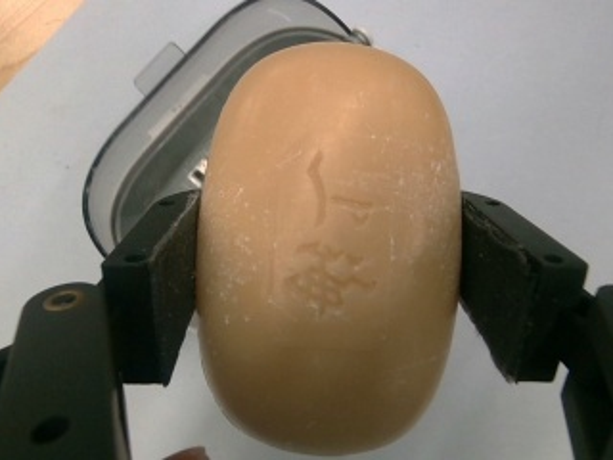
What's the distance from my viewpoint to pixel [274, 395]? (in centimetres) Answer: About 8.4 cm
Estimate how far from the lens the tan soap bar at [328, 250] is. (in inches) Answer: About 3.2 in
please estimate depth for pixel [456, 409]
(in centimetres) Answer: About 18.5 cm
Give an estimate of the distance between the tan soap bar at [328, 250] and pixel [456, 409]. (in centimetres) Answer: About 14.4 cm
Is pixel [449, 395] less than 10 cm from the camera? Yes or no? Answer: No
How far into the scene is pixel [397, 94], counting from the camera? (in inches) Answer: About 3.6 in
